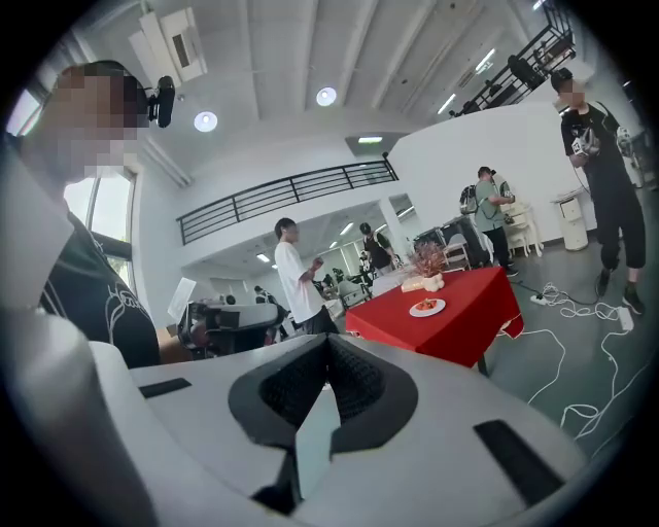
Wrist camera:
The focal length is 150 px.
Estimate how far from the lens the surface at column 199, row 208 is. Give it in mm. 3038 mm
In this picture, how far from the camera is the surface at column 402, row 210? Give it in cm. 470.0 cm
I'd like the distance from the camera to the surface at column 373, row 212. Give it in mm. 4403 mm
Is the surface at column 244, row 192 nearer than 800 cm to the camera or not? yes
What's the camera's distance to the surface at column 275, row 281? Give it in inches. 218.7 in
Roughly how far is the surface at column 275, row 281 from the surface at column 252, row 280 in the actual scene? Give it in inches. 33.4 in
